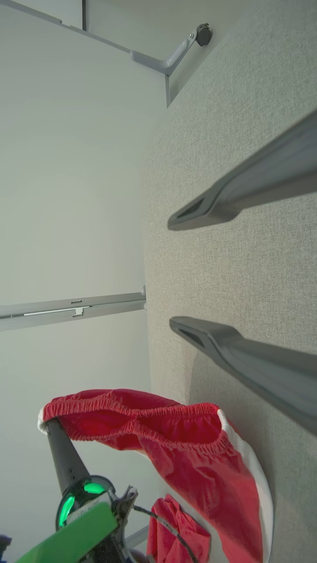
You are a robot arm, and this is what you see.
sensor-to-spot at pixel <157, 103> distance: 0.830 m
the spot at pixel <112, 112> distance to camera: 0.747 m
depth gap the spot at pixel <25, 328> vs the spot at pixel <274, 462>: 0.407 m
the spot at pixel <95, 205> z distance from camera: 0.734 m
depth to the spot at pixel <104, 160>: 0.742 m
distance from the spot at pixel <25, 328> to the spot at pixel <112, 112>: 0.775 m
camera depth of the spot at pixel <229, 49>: 0.255 m
